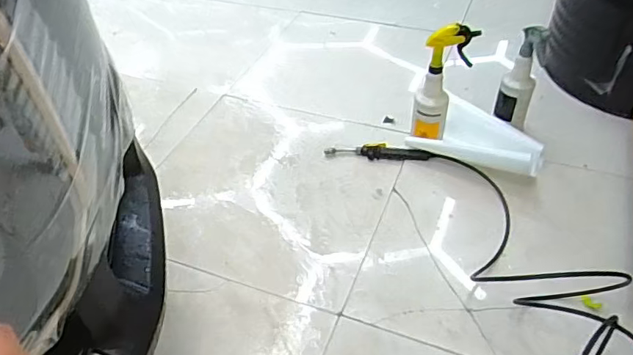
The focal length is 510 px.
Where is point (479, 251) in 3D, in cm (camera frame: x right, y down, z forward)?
(36.1, 16.5, 112.8)

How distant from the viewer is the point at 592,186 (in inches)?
52.02

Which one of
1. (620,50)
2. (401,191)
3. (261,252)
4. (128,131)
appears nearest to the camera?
(128,131)

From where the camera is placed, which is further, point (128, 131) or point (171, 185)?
point (171, 185)

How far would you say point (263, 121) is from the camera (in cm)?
143.3

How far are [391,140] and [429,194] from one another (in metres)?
0.185

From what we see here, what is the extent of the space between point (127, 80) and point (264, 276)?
2.881ft

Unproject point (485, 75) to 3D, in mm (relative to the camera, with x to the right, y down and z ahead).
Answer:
(477, -288, 1436)

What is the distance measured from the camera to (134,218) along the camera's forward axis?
0.754 metres

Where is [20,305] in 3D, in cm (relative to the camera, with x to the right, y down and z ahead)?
(-24.6, 10.7, 42.5)

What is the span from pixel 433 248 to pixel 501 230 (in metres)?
0.153

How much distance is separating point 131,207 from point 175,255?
0.343m

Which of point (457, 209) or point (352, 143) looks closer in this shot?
point (457, 209)

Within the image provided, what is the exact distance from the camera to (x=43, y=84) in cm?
45.6

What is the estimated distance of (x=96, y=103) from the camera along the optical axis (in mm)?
600

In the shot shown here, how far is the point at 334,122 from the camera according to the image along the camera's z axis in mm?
1468

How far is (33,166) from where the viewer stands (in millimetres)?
429

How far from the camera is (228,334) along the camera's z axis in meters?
0.954

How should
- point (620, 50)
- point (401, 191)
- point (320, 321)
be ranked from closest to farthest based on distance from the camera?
point (320, 321)
point (401, 191)
point (620, 50)

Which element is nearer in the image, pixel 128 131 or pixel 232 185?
pixel 128 131

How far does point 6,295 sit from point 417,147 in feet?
3.365

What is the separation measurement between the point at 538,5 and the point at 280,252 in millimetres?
1329

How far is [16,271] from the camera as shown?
417 mm
